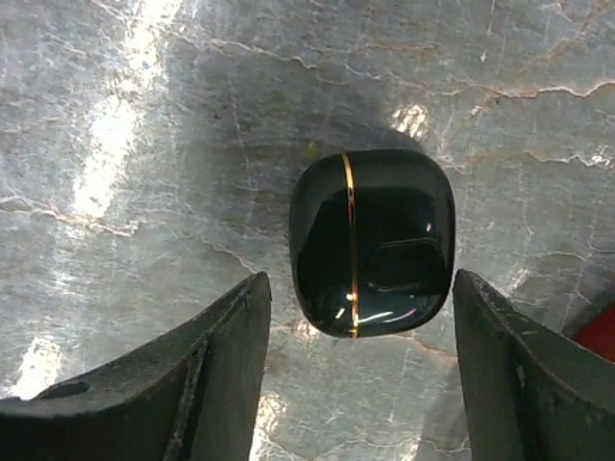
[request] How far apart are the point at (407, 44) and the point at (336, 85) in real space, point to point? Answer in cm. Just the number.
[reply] 2.2
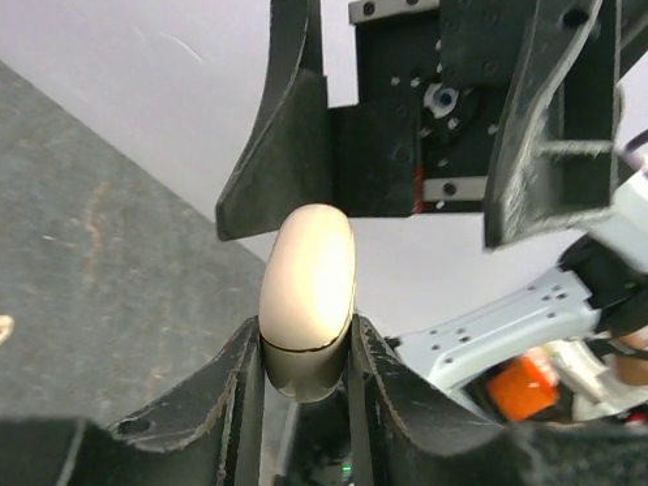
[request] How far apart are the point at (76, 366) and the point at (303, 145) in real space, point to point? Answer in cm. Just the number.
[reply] 34.6
